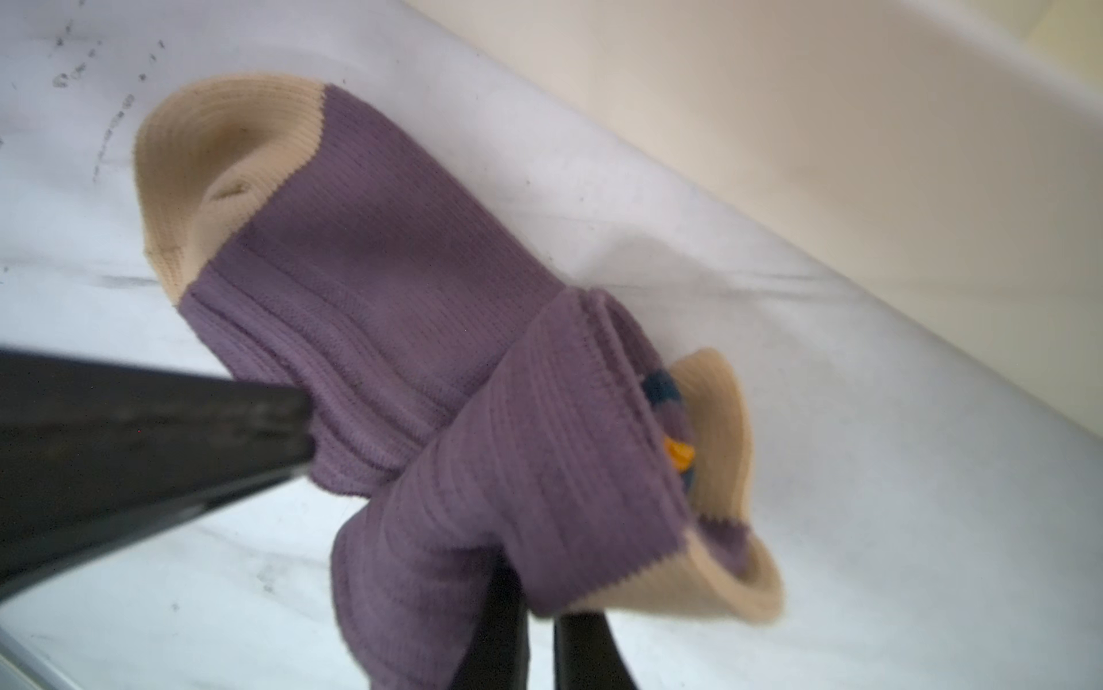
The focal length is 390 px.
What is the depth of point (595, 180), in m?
0.101
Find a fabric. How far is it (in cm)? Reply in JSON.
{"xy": [342, 274], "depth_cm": 10.4}
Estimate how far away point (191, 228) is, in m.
0.106
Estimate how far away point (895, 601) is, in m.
0.106
